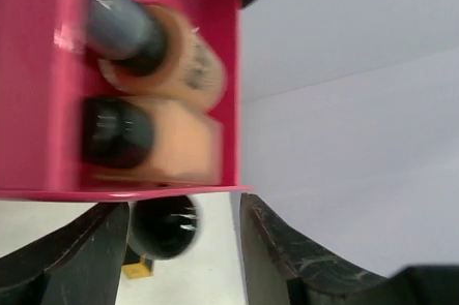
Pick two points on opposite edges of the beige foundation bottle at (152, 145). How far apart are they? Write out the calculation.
True size ≈ 3.1 cm
Edge pixels: (152, 96), (152, 182)
Size in pixels = 182 − 96 = 86 px
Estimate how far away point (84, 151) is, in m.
0.123
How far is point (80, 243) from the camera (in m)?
0.096
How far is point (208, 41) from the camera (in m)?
0.250
